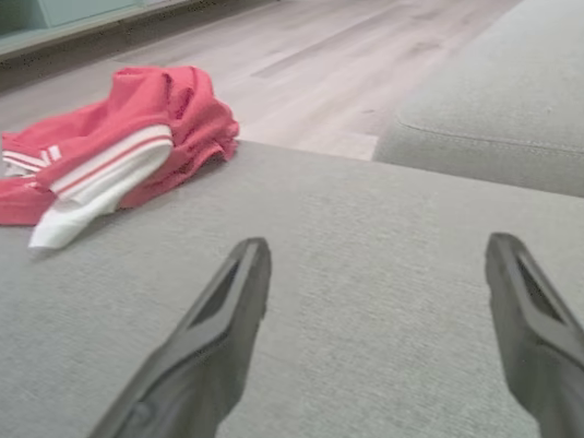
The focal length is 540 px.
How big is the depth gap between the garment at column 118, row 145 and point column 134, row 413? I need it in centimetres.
33.2 cm

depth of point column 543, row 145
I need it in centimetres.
49.1 cm

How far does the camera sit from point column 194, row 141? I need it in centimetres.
43.9 cm

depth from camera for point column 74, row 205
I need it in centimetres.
38.1 cm

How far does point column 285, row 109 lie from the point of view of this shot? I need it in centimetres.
161.0 cm

